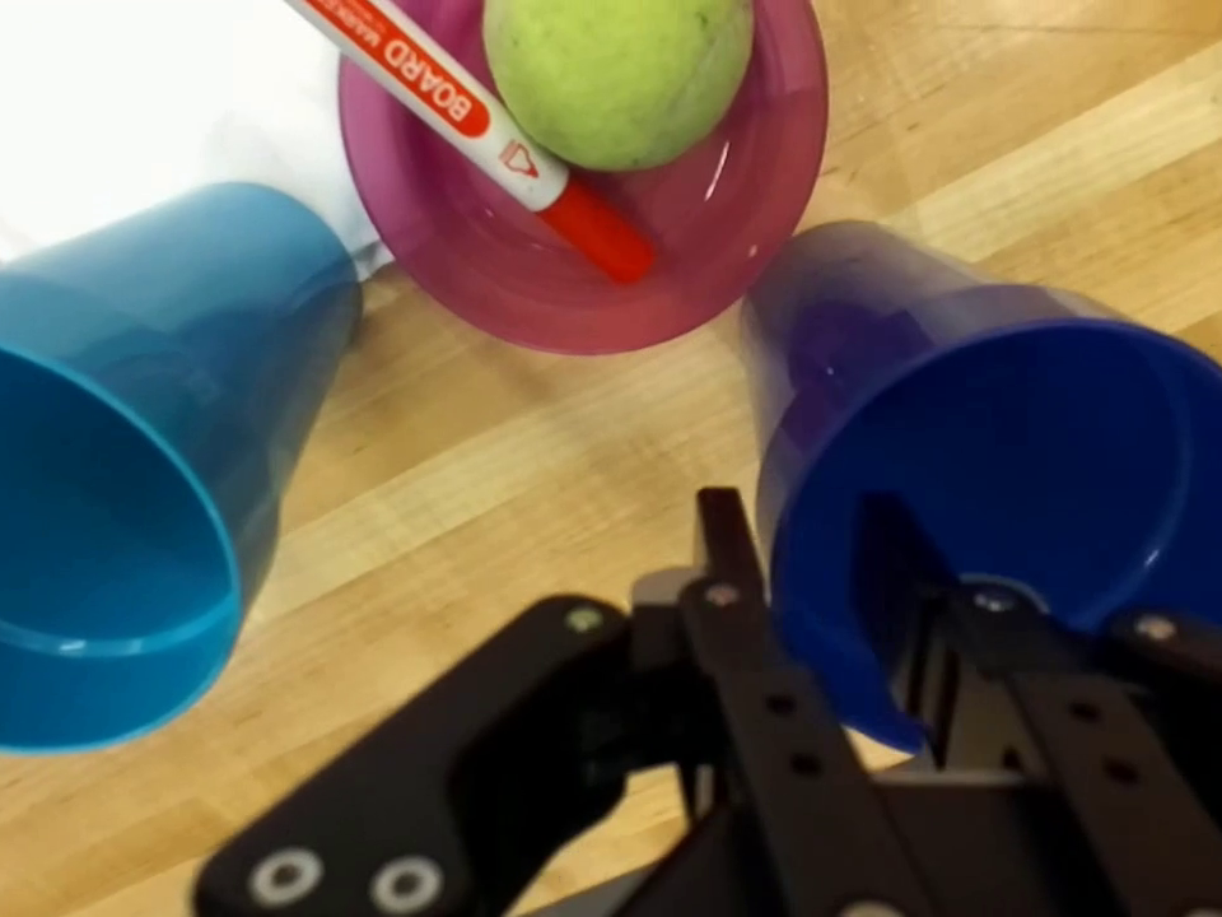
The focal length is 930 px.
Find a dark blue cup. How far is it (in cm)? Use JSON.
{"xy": [1035, 473], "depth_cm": 20.1}
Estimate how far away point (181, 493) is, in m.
0.236
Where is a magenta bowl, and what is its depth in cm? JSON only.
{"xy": [577, 312], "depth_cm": 25.9}
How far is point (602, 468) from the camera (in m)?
0.315
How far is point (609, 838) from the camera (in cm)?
38.2
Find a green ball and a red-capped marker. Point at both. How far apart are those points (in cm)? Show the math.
Green ball: pixel (618, 77), depth ≈ 20.4 cm
Red-capped marker: pixel (437, 89), depth ≈ 21.8 cm
Offset in the image plane ≈ 4.3 cm
Depth offset = 21.8 - 20.4 = 1.4 cm
Total distance = √(offset in the image plane² + depth offset²) = √(4.3² + 1.4²) = 4.5 cm
